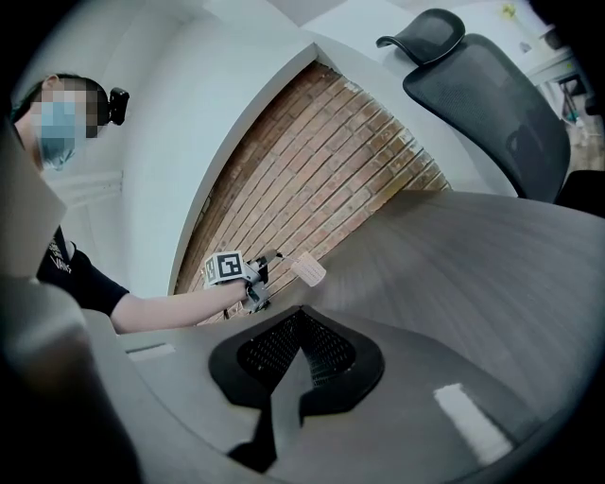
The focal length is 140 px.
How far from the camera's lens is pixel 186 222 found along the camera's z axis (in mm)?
686

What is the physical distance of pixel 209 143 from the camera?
498 mm

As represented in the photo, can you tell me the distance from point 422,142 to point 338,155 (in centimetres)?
35.2

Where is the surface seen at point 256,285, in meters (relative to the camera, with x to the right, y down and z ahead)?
(-0.119, 0.121, 0.341)

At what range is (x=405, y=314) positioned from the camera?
0.151 metres

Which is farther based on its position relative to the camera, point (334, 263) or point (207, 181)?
point (207, 181)

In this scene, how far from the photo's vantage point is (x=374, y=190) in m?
0.535

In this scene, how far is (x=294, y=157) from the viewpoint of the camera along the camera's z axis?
57.3 cm

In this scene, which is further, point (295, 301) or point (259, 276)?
point (295, 301)

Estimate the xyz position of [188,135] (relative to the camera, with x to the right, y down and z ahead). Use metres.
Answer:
(-0.583, -0.518, 0.510)

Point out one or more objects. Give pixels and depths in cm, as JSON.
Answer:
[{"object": "holder", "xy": [309, 269], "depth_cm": 47.3}]

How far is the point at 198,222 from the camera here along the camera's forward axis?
825mm

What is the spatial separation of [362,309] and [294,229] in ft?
1.646

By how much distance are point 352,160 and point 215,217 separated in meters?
0.797

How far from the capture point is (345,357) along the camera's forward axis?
0.062 metres

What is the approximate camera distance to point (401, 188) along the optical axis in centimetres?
50.3

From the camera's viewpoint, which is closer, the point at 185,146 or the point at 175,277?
the point at 185,146

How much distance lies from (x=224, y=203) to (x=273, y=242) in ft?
1.184
